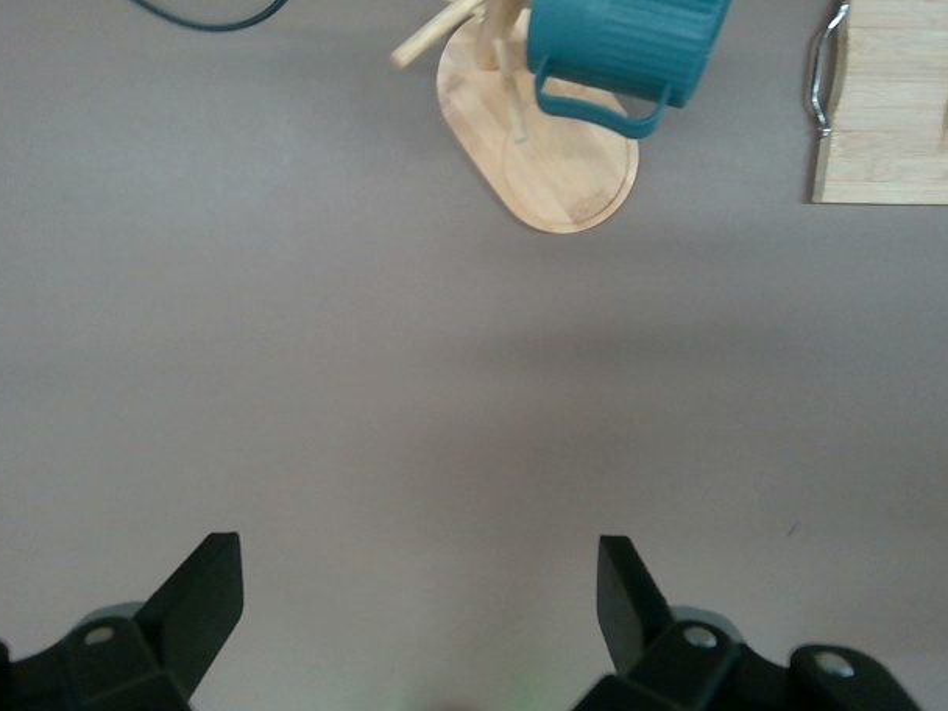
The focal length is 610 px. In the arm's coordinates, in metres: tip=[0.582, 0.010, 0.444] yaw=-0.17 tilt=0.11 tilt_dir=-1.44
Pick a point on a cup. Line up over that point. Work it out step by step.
Cup: pixel (630, 28)
Going straight down, the gripper lands at: (431, 320)
Error right in the image ≈ 0.114 m
Error up in the image ≈ 0.193 m
Image right, in the arm's axes = (cos(yaw), sin(yaw)) = (cos(-0.17), sin(-0.17)) = (0.986, -0.169)
Image up, in the arm's axes = (-sin(yaw), cos(yaw)) = (0.169, 0.986)
Move = error right × image right + error up × image up = 0.114 × (0.986, -0.169) + 0.193 × (0.169, 0.986) = (0.145, 0.171) m
Target = tip + move = (0.582, 0.010) + (0.145, 0.171) = (0.727, 0.181) m
Distance to move = √(0.145² + 0.171²) = 0.224 m
Lined up already (within 0.02 m)? 0.224 ≥ 0.02, so no
